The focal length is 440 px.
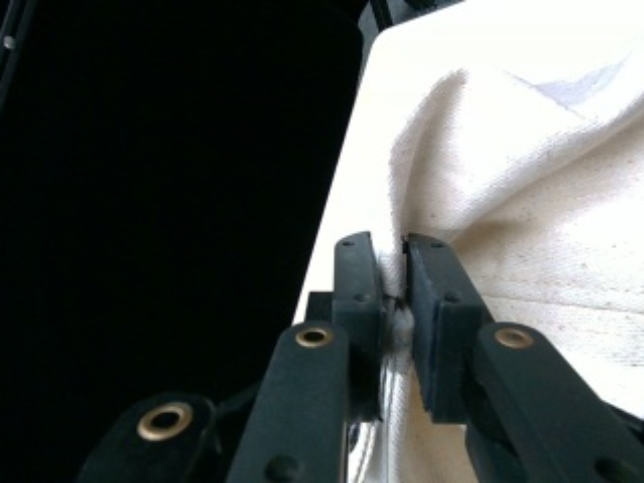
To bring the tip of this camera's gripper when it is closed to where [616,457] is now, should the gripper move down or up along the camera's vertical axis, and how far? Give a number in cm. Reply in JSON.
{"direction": "down", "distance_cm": 1.8}

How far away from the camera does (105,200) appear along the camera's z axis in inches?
39.68

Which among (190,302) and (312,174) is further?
(312,174)

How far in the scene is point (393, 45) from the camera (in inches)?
23.19

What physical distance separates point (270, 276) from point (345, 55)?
0.726m

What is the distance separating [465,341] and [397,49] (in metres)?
0.576

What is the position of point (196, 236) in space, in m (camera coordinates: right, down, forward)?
(-0.316, -0.013, 1.130)

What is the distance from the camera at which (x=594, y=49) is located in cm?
36.3

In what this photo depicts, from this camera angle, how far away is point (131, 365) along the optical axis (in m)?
1.079

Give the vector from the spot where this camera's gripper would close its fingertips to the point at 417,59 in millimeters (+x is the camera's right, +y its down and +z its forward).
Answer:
(104, -236, 430)

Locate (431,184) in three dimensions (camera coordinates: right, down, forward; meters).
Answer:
(0.034, -0.018, 0.132)

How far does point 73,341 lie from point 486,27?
40.01 inches

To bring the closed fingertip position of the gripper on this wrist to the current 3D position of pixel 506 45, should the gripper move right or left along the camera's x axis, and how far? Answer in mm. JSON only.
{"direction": "right", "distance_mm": 175}

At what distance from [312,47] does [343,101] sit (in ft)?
0.593

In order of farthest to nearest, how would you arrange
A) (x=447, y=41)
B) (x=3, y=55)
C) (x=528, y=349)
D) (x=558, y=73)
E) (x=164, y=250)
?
1. (x=164, y=250)
2. (x=3, y=55)
3. (x=447, y=41)
4. (x=558, y=73)
5. (x=528, y=349)

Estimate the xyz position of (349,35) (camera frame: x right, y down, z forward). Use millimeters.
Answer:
(88, -652, 1375)

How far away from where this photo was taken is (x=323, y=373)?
6.6 centimetres

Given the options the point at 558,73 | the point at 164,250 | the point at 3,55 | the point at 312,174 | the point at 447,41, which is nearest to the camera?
the point at 558,73

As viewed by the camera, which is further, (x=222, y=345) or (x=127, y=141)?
(x=222, y=345)

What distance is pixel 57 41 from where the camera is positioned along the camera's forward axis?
931 millimetres

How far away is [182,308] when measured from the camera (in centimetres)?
113.0

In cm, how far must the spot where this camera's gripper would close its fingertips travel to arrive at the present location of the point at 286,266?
117.8

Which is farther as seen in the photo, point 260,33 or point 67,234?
point 260,33

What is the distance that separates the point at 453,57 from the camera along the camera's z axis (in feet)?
1.623

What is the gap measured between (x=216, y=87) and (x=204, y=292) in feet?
1.725

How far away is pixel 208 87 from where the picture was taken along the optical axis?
111.7 centimetres

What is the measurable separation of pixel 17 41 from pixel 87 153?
237 millimetres
